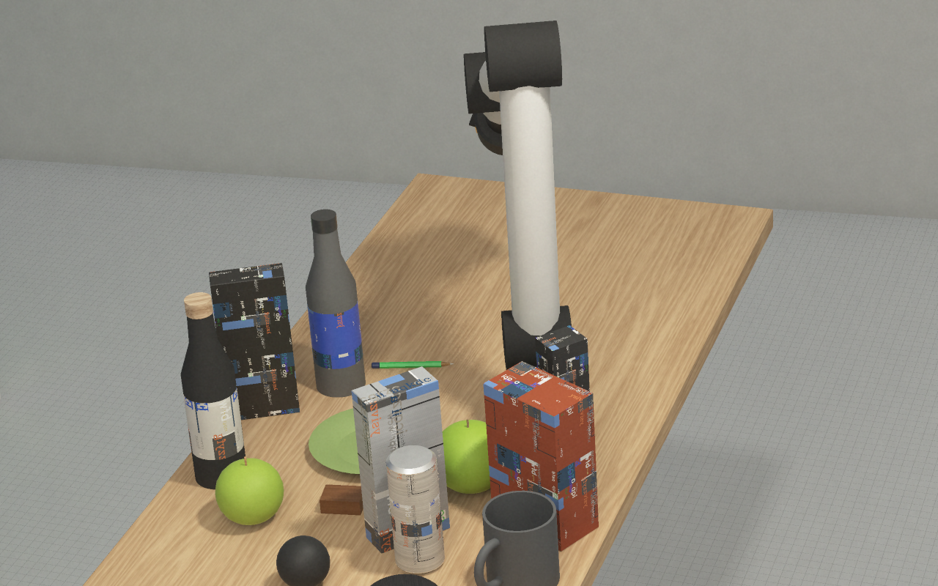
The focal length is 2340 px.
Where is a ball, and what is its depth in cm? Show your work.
Location: (303, 561)
Edge pixels: (276, 560), (329, 560)
Span in the image = 329 - 276 = 53 px
Actual span ≈ 5.5 cm
Distance from the camera = focal length × actual span / span in the image = 2340 × 5.5 / 53 = 242.8 cm
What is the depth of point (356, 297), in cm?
276.7
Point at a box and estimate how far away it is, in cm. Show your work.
Location: (544, 444)
Edge pixels: (489, 459), (595, 452)
Span in the image = √((595 - 489)² + (459 - 452)²) = 106 px
Actual span ≈ 12.0 cm
Distance from the camera = focal length × actual span / span in the image = 2340 × 12.0 / 106 = 264.9 cm
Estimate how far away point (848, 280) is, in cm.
480.6
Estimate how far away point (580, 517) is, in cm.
250.4
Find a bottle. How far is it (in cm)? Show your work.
Location: (209, 395)
Edge pixels: (183, 393), (236, 386)
Span in the image = √((236 - 183)² + (393 - 386)²) = 53 px
Actual span ≈ 5.9 cm
Distance from the camera = focal length × actual span / span in the image = 2340 × 5.9 / 53 = 260.5 cm
